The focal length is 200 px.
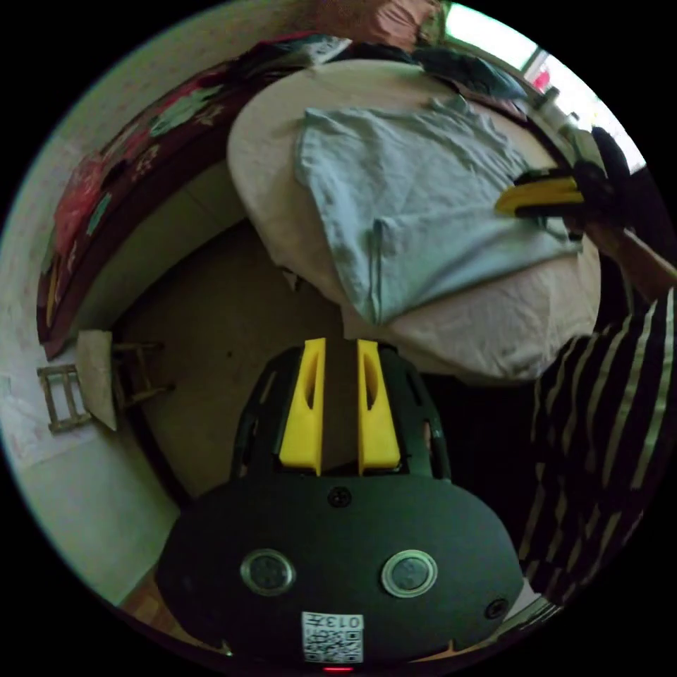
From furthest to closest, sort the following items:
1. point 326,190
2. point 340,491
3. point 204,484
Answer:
point 204,484 > point 326,190 > point 340,491

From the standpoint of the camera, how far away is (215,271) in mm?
1116

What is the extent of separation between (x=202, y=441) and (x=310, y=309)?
3.967ft

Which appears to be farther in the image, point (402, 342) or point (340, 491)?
point (402, 342)

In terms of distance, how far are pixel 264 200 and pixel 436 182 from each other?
26.7 centimetres

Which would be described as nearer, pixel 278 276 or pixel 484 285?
pixel 484 285

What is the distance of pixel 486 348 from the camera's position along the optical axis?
9.40 inches

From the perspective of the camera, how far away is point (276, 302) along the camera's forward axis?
111.8cm

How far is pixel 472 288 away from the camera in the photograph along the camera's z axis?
236 mm

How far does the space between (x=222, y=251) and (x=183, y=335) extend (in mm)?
638

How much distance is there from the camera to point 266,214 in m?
0.230

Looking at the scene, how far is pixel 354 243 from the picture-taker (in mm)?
222

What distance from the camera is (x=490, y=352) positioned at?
23.9 centimetres

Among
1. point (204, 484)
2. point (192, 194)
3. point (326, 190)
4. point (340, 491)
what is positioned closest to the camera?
point (340, 491)

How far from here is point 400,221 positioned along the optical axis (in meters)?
0.221

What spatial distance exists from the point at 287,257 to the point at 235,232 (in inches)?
49.92

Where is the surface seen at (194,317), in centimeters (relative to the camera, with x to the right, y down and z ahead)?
(-98.4, -17.7, 111.8)

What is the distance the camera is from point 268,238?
0.235 m

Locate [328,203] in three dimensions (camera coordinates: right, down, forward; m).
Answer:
(-0.015, -0.175, 0.210)

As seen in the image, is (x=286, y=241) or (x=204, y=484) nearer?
(x=286, y=241)

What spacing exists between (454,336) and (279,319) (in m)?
1.022

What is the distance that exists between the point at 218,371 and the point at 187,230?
0.845 meters

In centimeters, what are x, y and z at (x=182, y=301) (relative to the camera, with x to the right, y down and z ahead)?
(-111.4, -29.8, 111.0)
